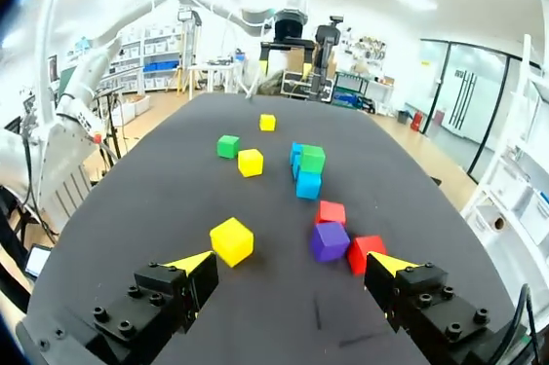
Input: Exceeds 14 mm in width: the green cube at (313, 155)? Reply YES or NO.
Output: YES
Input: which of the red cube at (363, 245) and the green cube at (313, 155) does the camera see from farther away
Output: the green cube
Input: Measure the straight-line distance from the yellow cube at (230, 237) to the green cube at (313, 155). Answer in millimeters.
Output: 157 mm
